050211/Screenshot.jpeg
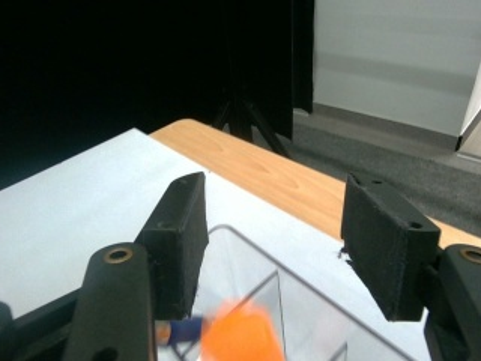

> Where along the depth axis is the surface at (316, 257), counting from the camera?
Roughly 28.1 cm from the viewpoint.
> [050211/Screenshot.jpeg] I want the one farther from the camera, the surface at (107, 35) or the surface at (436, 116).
The more distant is the surface at (436, 116).
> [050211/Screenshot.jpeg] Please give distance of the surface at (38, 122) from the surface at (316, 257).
Roughly 88.0 cm.
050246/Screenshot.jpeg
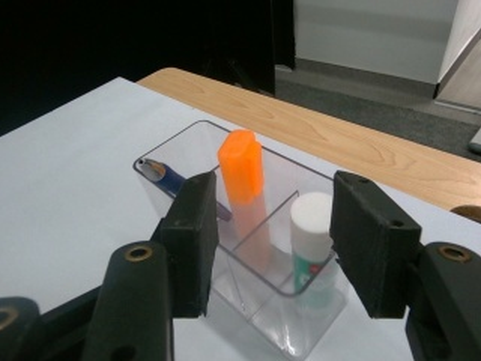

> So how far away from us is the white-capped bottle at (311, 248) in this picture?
Its depth is about 14.5 cm.
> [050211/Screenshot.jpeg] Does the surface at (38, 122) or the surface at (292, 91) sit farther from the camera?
Looks like the surface at (292, 91).
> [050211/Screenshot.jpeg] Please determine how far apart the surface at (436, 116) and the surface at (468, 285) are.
Around 159.1 cm, point to point.
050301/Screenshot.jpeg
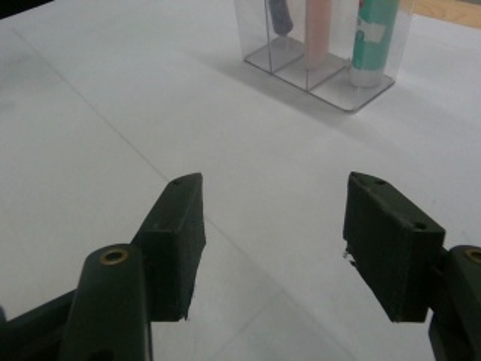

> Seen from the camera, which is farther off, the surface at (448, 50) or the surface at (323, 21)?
The surface at (448, 50) is further away.
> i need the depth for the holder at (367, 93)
Roughly 23.0 cm from the viewpoint.
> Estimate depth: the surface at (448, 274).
Somewhere near 6.6 cm.
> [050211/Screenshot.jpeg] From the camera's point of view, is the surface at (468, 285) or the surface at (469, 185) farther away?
the surface at (469, 185)
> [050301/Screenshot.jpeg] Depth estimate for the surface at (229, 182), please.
Approximately 20.8 cm.
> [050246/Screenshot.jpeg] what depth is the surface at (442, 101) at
142.1 cm, roughly.
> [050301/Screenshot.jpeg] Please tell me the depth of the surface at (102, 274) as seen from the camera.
Its depth is about 6.2 cm.
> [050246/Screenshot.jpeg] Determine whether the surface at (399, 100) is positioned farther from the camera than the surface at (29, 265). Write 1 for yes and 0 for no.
1
